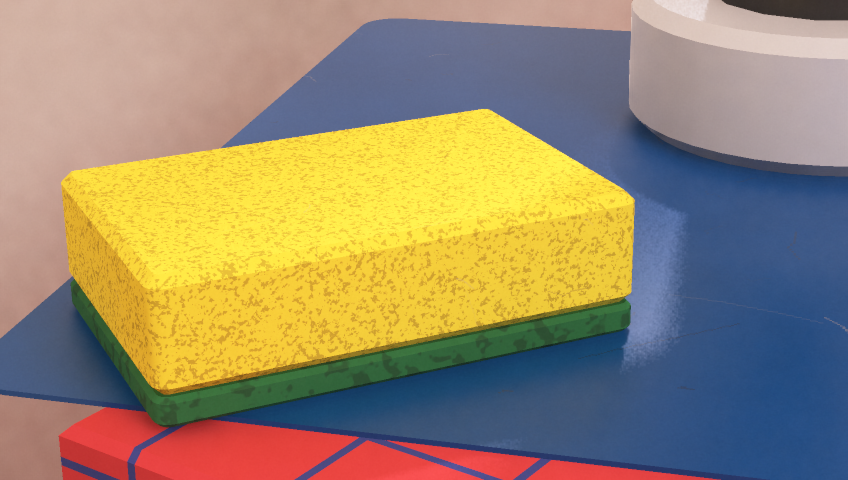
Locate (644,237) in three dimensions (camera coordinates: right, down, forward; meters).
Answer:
(0.050, -0.001, 0.389)

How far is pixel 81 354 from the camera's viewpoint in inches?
13.20

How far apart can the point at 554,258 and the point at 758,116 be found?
4.51 inches

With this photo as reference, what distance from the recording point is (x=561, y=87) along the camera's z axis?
499 mm

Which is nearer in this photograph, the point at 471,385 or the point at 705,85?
the point at 471,385

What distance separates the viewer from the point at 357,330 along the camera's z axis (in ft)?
1.03

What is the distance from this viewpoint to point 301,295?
0.31m

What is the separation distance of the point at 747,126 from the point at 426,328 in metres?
0.14

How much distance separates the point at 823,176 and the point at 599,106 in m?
0.08

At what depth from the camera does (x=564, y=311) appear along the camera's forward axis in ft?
1.10

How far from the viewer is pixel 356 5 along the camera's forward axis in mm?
741

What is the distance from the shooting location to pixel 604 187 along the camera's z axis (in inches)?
13.19

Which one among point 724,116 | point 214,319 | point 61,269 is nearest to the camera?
point 214,319

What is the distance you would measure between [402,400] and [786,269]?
10.2 centimetres

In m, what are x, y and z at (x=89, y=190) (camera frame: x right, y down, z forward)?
(-0.065, -0.010, 0.337)

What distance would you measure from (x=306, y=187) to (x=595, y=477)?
0.281 ft

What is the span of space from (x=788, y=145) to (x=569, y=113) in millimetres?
74

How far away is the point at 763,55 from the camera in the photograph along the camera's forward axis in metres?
0.42

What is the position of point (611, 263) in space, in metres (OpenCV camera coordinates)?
(0.036, 0.005, 0.335)

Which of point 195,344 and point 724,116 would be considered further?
point 724,116

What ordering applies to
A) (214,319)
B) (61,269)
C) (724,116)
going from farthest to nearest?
(61,269), (724,116), (214,319)

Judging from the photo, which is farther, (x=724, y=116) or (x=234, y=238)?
(x=724, y=116)

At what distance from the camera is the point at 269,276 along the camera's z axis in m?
0.30
